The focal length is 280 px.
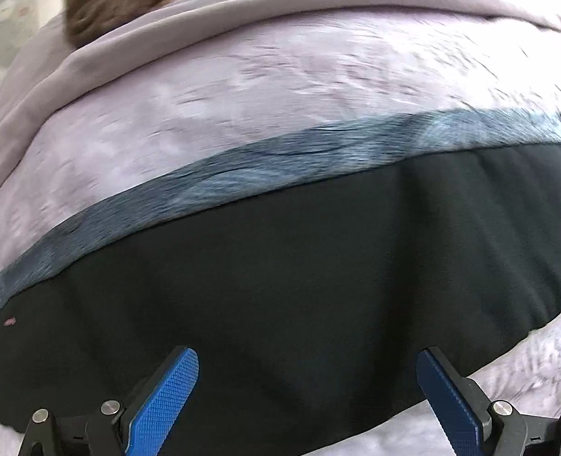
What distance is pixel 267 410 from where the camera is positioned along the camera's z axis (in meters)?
0.14

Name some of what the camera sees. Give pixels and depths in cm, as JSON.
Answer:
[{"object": "pants", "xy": [305, 286], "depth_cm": 16.7}]

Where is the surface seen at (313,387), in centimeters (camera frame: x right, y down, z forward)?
(1.8, 9.1, 14.4)

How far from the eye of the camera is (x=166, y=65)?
25.3 cm

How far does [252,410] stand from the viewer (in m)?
0.14

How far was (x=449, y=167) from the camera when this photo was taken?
0.19m

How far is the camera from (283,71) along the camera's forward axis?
0.23 meters

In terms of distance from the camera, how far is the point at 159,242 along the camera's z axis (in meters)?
0.18

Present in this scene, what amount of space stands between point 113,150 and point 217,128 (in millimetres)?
102

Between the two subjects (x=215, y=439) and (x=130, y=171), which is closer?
(x=215, y=439)

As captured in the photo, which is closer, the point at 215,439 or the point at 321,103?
the point at 215,439

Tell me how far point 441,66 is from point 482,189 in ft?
0.48

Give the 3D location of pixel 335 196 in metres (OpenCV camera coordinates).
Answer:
(0.036, -0.021, 0.187)

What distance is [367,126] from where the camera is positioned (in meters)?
0.21

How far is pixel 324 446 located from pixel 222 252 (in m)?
0.14

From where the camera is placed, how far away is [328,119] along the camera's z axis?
0.21 meters

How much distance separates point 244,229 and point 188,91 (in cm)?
15.4

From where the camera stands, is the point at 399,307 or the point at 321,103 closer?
the point at 399,307
